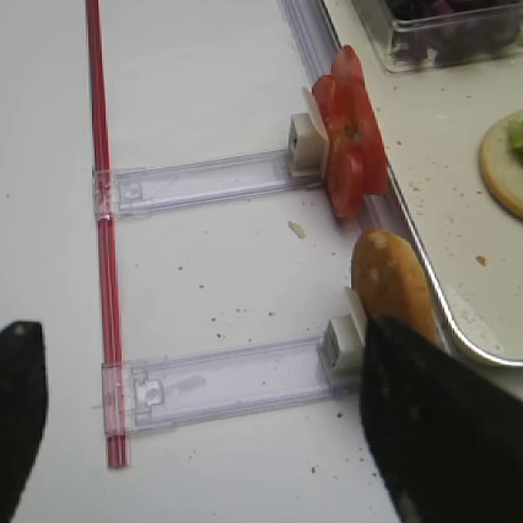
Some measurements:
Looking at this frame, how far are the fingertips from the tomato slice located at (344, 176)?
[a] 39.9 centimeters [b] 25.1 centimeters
[b]
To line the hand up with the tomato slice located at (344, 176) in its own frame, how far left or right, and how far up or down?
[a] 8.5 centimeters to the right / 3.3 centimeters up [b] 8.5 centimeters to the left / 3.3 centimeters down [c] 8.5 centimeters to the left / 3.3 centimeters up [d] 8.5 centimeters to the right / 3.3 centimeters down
[d]
